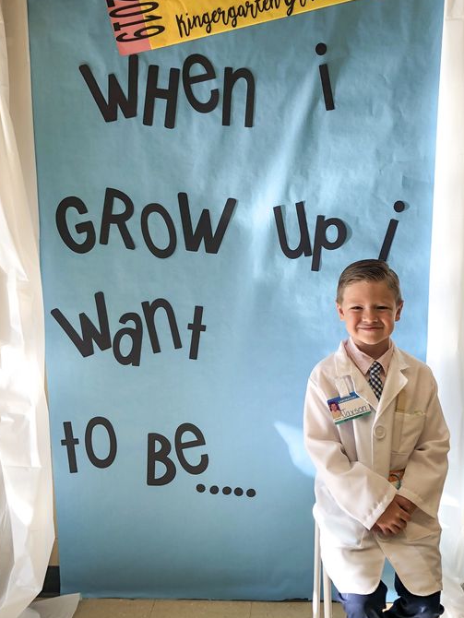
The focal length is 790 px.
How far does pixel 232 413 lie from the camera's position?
2.57 m

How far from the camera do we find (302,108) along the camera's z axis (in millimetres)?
2327

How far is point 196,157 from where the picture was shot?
240cm

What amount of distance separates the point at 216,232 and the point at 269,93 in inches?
17.7

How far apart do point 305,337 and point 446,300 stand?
45 cm

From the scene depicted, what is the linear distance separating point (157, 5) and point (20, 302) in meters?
0.96

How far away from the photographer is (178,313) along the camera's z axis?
2510mm

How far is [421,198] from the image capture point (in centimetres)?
238

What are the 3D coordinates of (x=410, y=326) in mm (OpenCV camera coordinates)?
(558, 53, 2463)

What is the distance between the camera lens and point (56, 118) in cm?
241

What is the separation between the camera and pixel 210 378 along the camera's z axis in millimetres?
2548

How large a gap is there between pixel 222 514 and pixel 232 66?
1425 millimetres

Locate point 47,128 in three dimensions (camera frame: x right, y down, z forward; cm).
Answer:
(-56, -55, 242)

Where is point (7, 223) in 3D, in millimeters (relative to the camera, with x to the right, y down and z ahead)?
(-655, -251, 2345)

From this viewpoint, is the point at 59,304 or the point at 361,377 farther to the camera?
the point at 59,304

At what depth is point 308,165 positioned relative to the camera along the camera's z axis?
237 cm

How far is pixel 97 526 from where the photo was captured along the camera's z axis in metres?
2.68

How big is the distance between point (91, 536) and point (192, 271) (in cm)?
95

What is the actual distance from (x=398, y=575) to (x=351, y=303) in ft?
2.33

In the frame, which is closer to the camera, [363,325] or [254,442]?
[363,325]
